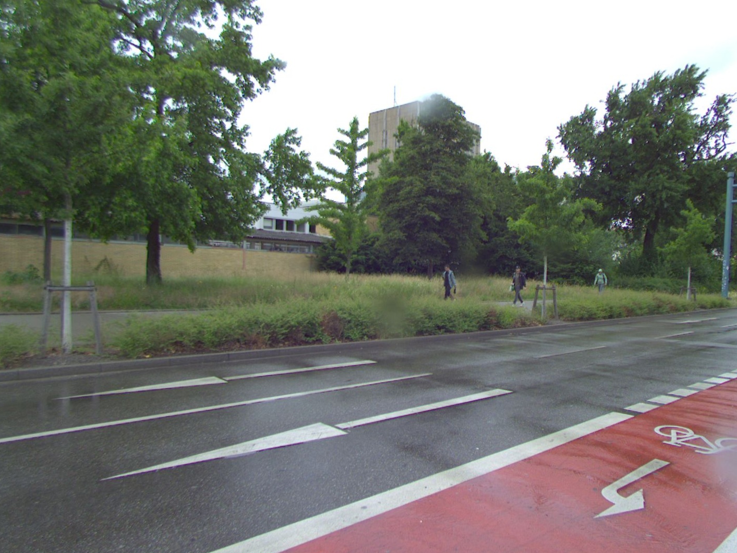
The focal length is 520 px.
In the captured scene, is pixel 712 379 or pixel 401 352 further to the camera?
pixel 401 352

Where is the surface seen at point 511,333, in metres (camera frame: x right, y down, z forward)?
(4.06, 1.55, 14.42)

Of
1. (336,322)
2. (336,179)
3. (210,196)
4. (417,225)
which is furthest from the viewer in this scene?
(417,225)

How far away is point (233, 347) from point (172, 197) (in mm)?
6775

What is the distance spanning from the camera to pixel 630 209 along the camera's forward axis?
48.1 metres

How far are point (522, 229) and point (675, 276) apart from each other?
32486mm

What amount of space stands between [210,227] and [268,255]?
1219cm

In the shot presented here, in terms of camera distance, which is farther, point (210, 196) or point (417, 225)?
point (417, 225)

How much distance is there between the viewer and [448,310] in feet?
44.4

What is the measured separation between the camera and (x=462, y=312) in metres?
13.9

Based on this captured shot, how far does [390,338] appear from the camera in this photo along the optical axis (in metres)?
11.7

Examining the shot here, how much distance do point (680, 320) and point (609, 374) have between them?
1386cm

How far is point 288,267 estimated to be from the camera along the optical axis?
3492cm

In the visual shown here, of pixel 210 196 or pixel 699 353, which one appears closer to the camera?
pixel 699 353

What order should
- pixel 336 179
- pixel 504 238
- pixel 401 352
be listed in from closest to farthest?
pixel 401 352
pixel 336 179
pixel 504 238

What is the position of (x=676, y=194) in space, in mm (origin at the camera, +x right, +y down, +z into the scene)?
(23678, -6065, 38600)

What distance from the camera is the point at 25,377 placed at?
24.3ft

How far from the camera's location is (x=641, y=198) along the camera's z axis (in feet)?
130

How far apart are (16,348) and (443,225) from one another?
938 inches

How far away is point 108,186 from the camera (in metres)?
14.6

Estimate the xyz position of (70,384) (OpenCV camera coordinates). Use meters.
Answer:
(-4.77, 1.67, 8.57)

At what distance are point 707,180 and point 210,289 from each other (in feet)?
128

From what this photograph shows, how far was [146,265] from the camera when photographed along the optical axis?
68.5 ft
